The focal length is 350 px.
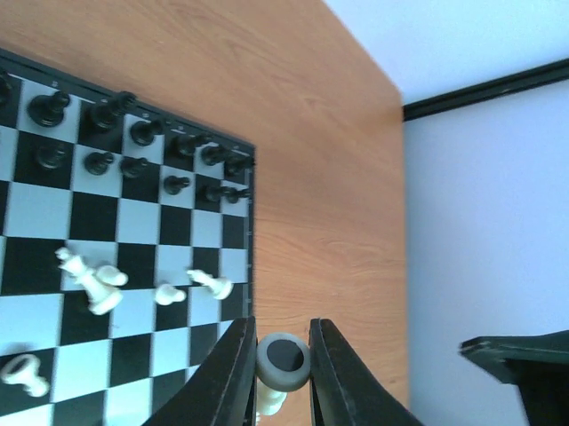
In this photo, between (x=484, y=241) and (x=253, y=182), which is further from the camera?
(x=484, y=241)

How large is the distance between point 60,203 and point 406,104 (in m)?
0.790

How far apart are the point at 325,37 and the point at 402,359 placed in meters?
0.577

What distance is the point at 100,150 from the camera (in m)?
0.238

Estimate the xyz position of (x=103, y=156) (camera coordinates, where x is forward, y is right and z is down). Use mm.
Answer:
(222, -114, -37)

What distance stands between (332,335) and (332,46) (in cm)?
56.0

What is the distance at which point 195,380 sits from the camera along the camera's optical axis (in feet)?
0.203

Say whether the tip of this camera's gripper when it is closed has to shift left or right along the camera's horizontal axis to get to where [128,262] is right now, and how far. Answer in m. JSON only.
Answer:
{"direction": "left", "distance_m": 0.109}

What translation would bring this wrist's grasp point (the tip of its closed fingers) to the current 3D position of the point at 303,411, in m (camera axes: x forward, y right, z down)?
(0.310, 0.025, 0.197)

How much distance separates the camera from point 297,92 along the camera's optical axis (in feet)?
1.511

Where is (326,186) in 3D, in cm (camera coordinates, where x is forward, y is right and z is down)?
(49.4, 6.4, -4.0)

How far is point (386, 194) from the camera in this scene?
2.165 ft

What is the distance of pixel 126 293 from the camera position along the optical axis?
242 mm

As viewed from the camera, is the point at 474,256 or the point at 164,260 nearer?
the point at 164,260

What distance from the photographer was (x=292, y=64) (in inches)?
18.10

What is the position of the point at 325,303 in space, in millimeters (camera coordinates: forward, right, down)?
(463, 59, 118)

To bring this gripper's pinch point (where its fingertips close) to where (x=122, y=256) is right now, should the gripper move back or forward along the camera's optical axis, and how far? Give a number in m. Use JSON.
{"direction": "forward", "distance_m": 0.147}

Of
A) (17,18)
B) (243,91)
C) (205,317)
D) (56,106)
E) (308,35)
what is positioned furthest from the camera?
(308,35)

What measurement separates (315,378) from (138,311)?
7.85 inches

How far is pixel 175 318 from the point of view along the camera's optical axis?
270 millimetres

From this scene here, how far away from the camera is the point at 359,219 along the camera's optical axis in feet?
1.849

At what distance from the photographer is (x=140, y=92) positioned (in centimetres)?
28.4

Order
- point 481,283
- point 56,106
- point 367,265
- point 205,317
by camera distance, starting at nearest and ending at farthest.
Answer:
point 56,106, point 205,317, point 367,265, point 481,283

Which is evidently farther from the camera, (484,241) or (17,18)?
(484,241)

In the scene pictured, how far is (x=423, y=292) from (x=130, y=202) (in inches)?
25.92

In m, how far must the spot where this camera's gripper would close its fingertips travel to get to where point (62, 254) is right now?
0.172

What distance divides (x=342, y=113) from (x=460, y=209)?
35.8 centimetres
